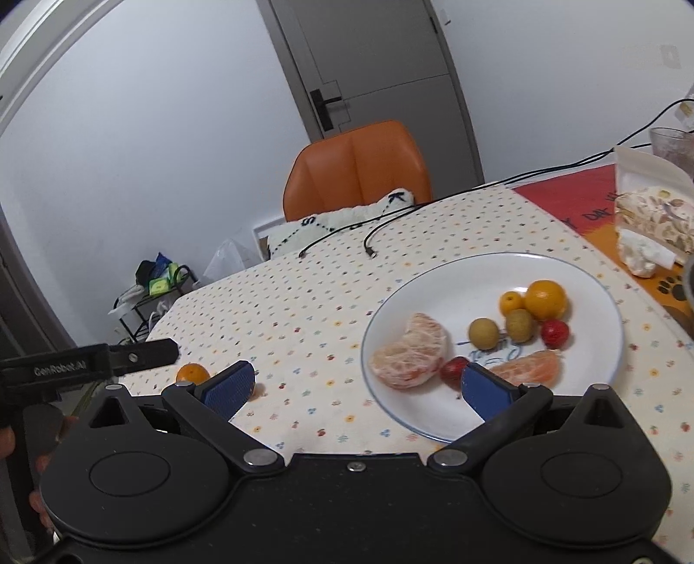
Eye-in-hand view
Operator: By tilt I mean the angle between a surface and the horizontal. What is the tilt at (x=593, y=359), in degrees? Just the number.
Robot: 45
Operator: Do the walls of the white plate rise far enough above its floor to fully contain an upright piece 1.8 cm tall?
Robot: yes
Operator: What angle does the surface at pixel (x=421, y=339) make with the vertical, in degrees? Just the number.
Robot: 73
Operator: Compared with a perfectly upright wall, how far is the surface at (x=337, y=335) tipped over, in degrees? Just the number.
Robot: 90
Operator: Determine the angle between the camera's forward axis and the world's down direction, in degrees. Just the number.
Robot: 63
